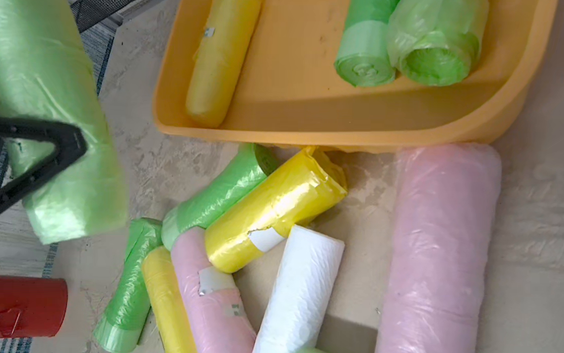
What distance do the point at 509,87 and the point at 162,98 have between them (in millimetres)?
326

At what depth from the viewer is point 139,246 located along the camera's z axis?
389mm

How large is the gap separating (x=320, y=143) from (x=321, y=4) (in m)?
0.19

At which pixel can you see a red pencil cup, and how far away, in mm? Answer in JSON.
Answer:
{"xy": [21, 308], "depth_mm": 503}

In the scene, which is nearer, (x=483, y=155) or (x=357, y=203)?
(x=483, y=155)

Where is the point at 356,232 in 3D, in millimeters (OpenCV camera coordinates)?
(59, 42, 276)

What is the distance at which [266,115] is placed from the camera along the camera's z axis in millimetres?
366

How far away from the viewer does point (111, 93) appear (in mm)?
661

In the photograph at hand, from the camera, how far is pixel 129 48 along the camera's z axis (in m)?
0.67

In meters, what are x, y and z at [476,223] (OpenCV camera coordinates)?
(0.110, 0.025, 0.198)

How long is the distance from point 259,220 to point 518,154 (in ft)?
0.61

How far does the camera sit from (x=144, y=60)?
0.60 metres

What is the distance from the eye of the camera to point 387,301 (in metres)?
0.21

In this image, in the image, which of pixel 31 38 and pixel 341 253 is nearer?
pixel 31 38

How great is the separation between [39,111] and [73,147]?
25 millimetres

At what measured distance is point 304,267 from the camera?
0.25 meters

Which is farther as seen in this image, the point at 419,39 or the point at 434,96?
the point at 434,96

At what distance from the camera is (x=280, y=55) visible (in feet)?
1.23
